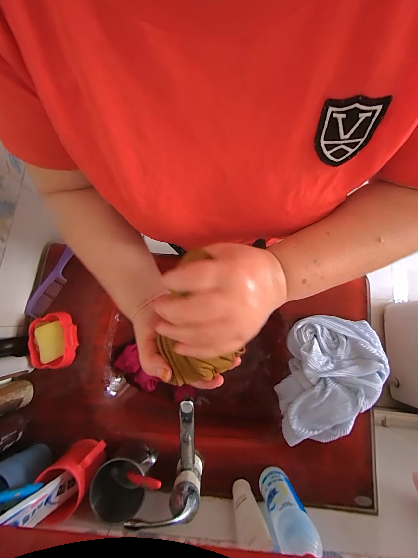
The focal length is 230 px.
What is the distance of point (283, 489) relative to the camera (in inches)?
16.19

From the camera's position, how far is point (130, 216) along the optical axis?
0.27 m

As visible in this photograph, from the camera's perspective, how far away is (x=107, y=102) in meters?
0.17

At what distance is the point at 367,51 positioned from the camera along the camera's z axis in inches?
5.74

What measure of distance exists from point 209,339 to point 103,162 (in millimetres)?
187

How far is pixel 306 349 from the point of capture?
0.49 m

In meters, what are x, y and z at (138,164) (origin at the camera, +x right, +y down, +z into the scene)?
(-0.065, -0.105, 0.215)

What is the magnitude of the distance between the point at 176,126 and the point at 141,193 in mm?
71

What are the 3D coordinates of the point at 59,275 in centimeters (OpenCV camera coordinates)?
(-36.1, -0.9, 56.2)

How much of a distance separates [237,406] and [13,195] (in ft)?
2.25

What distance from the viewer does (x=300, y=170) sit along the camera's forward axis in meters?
0.21

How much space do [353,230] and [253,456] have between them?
20.25 inches

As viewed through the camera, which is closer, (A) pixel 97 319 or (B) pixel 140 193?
(B) pixel 140 193

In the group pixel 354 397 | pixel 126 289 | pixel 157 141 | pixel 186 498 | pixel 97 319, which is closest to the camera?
pixel 157 141

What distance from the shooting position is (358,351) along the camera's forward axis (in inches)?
19.63

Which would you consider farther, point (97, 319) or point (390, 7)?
point (97, 319)

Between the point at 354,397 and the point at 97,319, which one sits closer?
the point at 354,397

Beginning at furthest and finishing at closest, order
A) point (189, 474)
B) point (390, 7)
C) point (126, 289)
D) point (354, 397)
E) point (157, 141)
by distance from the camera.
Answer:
point (354, 397), point (189, 474), point (126, 289), point (157, 141), point (390, 7)

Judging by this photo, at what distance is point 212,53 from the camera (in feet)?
0.52

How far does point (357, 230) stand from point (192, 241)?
6.99 inches

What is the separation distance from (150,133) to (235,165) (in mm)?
79

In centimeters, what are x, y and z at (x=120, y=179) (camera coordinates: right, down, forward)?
(-8.7, -9.6, 22.7)

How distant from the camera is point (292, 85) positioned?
16.8cm
